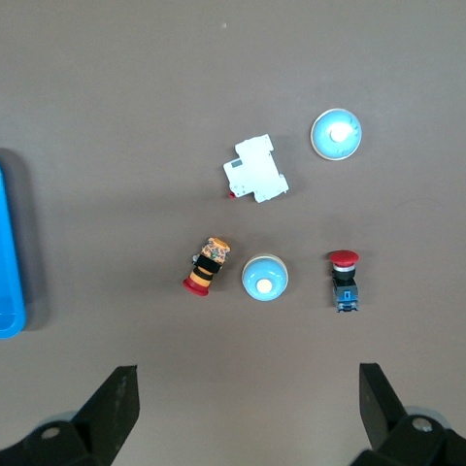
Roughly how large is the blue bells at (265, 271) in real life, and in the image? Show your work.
Physical span ≈ 6.2 cm
Endpoints: (265, 254), (265, 301)
Span in pixels = 301 - 254 = 47 px
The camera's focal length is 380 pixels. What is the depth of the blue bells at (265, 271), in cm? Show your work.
Distance from the camera = focal length · physical span / span in pixels = 380 · 6.2 / 47 = 50.1 cm
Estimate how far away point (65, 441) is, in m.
0.100
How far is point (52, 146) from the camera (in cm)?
49.7
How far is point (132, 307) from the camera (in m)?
0.547
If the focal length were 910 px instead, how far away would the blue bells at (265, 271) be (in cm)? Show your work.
Distance from the camera = focal length · physical span / span in pixels = 910 · 6.2 / 47 = 120.0 cm
